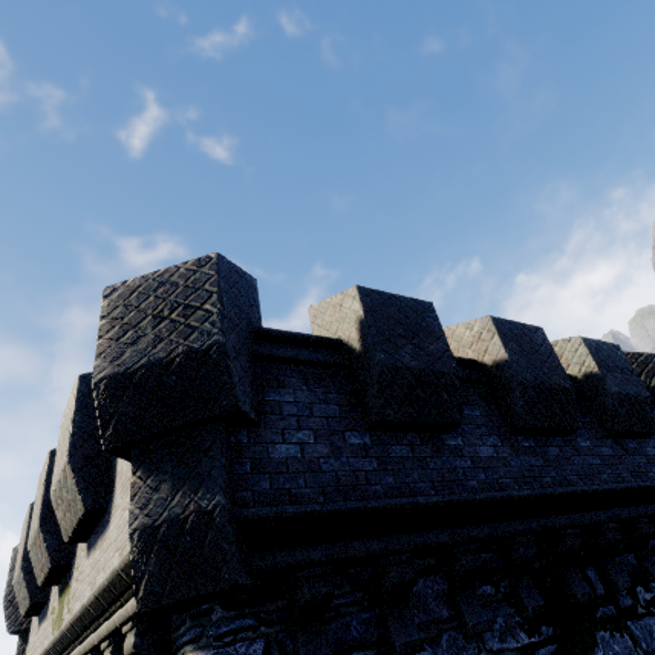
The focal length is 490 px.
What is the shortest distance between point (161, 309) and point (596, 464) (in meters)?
6.87

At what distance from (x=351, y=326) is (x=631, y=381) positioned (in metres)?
5.99

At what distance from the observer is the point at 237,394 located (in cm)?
468

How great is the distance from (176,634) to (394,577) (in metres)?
2.10

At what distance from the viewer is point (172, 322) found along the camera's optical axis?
5.04 m

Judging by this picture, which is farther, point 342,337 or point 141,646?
point 342,337

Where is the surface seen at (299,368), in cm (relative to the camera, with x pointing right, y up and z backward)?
(-31, -48, -574)

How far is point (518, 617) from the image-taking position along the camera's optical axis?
5866 mm

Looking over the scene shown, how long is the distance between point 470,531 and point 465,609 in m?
0.78

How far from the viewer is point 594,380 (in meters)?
8.46

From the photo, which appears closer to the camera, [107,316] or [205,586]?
[205,586]

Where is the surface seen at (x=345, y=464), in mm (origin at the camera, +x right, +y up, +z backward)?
(208, -1468, -5301)

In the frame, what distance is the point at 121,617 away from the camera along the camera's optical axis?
5035 millimetres

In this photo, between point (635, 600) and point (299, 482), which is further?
point (635, 600)

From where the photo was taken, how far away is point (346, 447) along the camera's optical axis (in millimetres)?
5433

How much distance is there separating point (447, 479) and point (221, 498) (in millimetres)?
2834

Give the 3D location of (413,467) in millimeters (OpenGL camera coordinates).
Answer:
(1028, -1643, -5738)

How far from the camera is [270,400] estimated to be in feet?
17.4

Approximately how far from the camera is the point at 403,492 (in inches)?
215

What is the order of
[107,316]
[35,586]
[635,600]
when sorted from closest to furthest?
1. [107,316]
2. [635,600]
3. [35,586]

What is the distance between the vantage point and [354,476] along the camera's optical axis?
527 centimetres

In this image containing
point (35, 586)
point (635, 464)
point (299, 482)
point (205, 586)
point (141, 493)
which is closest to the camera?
point (205, 586)

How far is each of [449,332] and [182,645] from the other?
18.6 ft
